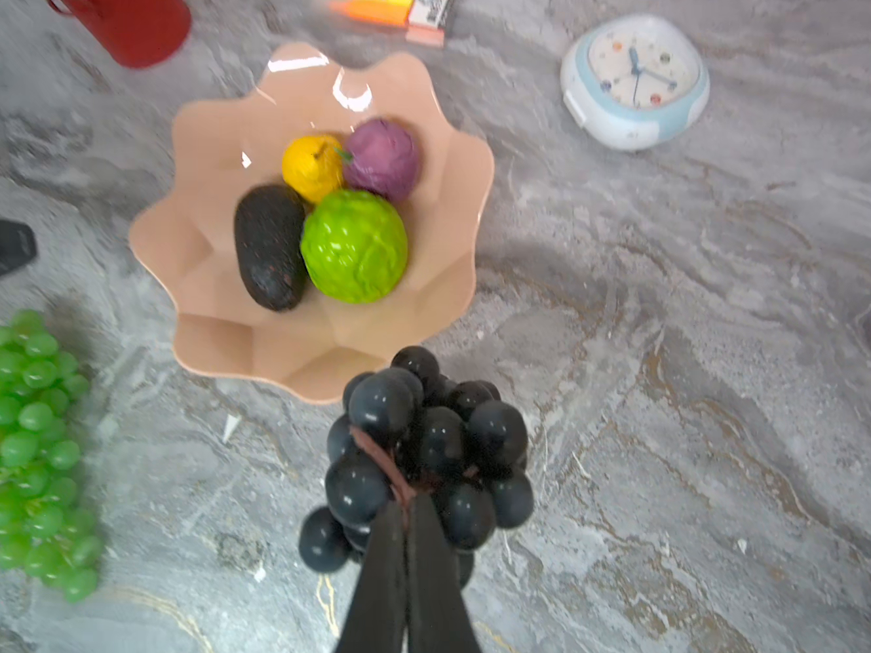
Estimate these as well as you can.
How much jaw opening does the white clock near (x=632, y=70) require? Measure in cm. 10.4 centimeters
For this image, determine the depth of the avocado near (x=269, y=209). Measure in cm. 31.1 centimeters
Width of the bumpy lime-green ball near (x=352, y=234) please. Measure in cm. 7.1 centimeters
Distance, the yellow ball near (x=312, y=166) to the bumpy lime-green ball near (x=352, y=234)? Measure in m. 0.073 meters
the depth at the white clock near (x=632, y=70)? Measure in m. 0.345 meters
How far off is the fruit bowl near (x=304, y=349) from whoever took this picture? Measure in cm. 30.7 centimeters
